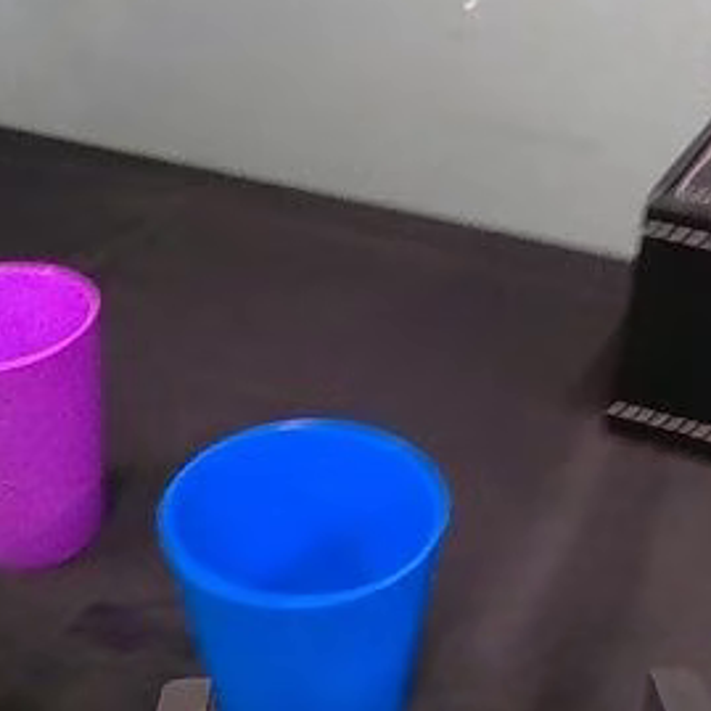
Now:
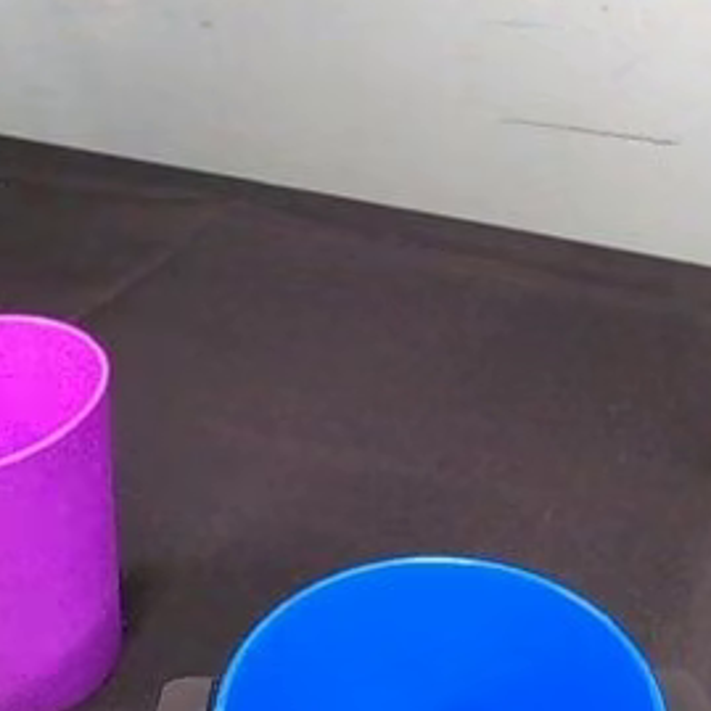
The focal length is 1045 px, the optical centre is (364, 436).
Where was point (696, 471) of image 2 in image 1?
[557, 408]
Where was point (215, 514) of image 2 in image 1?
[178, 431]
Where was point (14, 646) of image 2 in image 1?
[26, 504]
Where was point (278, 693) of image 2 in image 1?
[209, 508]
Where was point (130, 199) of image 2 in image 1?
[116, 184]
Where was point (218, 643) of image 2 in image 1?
hidden
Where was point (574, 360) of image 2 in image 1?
[475, 323]
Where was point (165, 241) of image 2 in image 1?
[145, 220]
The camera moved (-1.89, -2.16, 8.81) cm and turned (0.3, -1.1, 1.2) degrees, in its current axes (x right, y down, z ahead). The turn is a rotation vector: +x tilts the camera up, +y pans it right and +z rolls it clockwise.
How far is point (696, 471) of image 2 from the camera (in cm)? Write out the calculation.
Same point in image 1: (557, 408)
Lens distortion: small
Corrected for the turn = (557, 408) rotated by (-0.3, 1.1, -1.2) degrees = (577, 409)
Shift in x = 577 − 696 = -119 px
Pixels from centre = 577 − 364 = 213 px
Depth = (focal length × move right − pixels from centre × move ahead) ÷ shift = (1045 × (-1.89) − 213 × 8.81) ÷ (-119) = (-1975.05 − 1876.53) ÷ (-119) = -3851.58 ÷ (-119) = 32.4 cm
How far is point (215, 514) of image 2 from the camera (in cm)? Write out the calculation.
Same point in image 1: (178, 431)
Lens distortion: small
Corrected for the turn = (178, 431) rotated by (-0.3, 1.1, -1.2) degrees = (199, 440)
Shift in y = 440 − 514 = -74 px
Pixels from centre = 440 − 436 = 4 px
Depth = (focal length × move down − pixels from centre × move ahead) ÷ shift = (1045 × (-2.16) − 4 × 8.81) ÷ (-74) = (-2257.2 − 35.24) ÷ (-74) = -2292.44 ÷ (-74) = 31.0 cm
